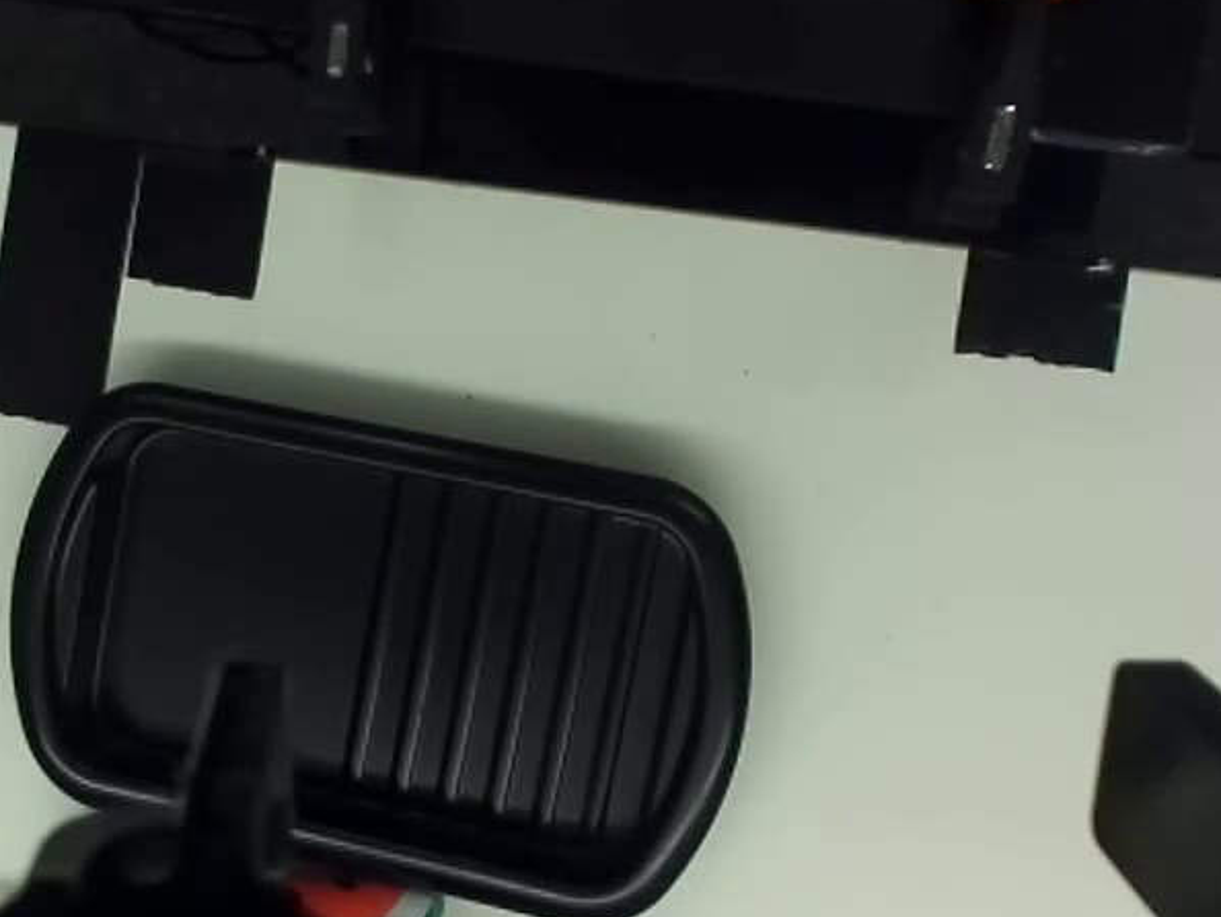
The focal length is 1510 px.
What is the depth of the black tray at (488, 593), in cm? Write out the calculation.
Actual size ≈ 25.9 cm
Opposite edges: (16, 570), (741, 728)
Size in the image = √((741 - 16)² + (728 - 570)²) = 742 px
Distance = focal length · actual size / size in the image = 1510 · 25.9 / 742 = 52.7 cm
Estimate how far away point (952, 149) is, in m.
0.470
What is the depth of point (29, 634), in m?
0.543
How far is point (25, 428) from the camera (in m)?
0.569
